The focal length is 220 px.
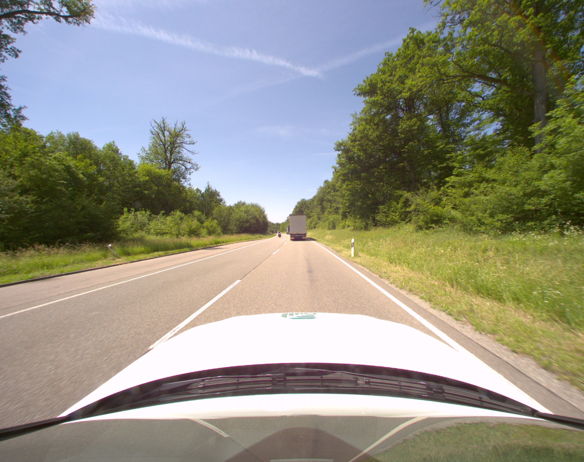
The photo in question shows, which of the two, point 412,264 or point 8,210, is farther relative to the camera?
point 8,210

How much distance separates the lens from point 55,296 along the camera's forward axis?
557 centimetres

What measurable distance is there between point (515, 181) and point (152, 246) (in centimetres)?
2389

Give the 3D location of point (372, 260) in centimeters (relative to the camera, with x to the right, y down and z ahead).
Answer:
(375, 150, 1076)

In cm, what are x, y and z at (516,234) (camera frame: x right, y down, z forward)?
(898, 21, 890)

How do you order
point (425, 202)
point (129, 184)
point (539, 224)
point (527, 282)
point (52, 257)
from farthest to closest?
point (129, 184) → point (425, 202) → point (52, 257) → point (539, 224) → point (527, 282)

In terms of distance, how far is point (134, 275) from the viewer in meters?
8.09

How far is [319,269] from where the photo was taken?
338 inches

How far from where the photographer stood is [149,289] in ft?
20.1

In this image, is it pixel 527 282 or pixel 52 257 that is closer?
pixel 527 282

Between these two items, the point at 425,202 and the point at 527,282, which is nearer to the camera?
the point at 527,282

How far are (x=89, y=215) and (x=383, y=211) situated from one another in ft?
101

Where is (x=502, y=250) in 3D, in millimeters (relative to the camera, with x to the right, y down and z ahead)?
(7365, 744, 7796)

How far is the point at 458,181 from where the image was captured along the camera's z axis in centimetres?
1571

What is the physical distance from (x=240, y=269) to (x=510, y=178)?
39.7 feet

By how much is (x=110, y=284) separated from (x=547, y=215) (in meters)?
16.0

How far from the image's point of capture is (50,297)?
18.0 ft

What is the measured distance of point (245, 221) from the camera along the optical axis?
54038 mm

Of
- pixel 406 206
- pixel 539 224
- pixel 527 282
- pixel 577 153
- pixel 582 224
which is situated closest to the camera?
pixel 527 282

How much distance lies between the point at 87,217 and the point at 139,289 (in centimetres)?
1854

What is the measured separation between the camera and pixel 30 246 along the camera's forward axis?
13.3 metres

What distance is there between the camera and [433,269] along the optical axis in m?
7.13

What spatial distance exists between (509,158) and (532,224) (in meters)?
3.11
